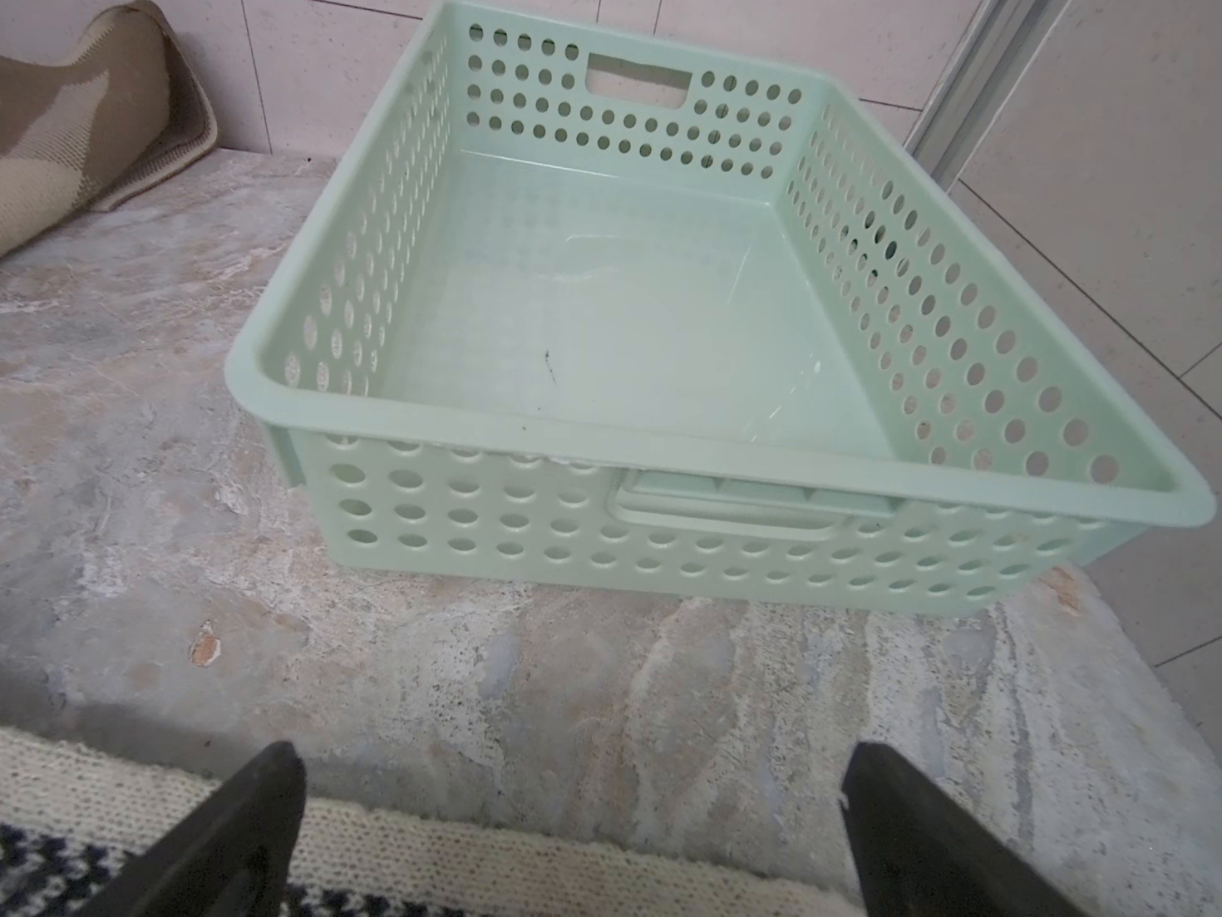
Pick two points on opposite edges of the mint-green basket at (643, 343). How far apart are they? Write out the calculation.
Real size ≈ 25.0 cm
Opposite edges: (276, 273), (1076, 339)
Size in the image = √((1076 − 276)² + (339 − 273)²) = 803 px
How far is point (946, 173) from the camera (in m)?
0.397
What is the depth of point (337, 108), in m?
0.376
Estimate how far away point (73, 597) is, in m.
0.170
